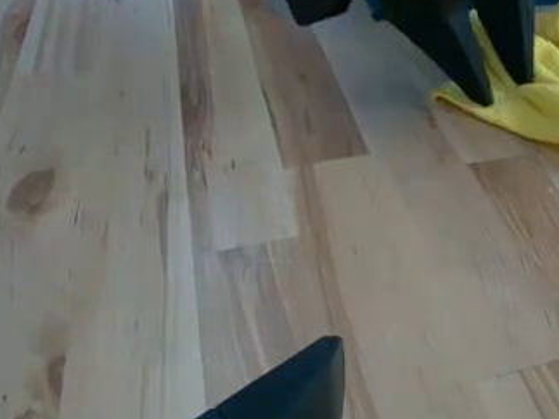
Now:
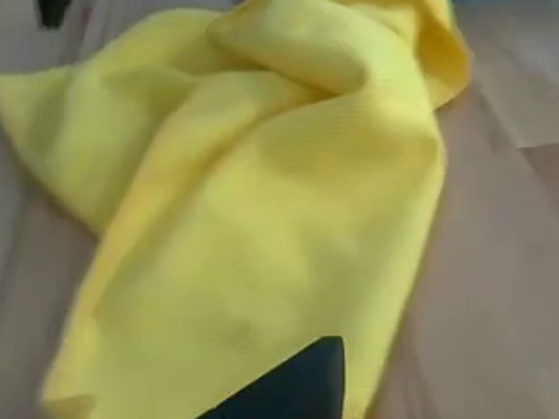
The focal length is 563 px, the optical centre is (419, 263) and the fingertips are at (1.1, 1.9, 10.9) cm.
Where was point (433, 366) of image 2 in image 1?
[377, 377]
